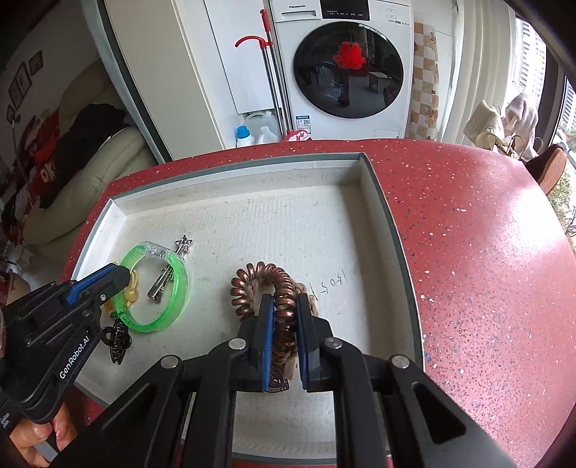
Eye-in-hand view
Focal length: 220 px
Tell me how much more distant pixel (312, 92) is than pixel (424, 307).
Roughly 27.1 inches.
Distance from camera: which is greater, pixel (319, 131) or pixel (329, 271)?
Pixel (319, 131).
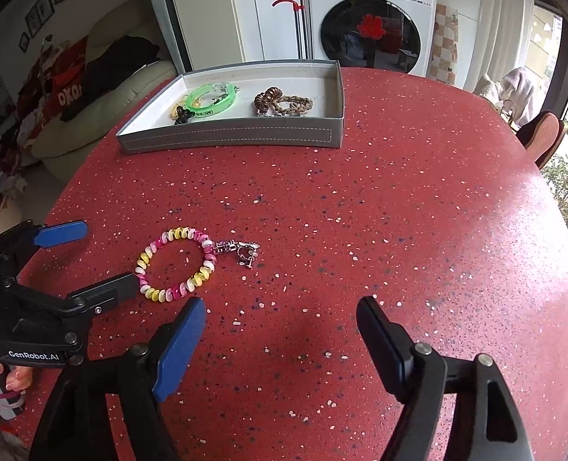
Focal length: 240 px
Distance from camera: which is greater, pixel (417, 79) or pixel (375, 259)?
Pixel (417, 79).
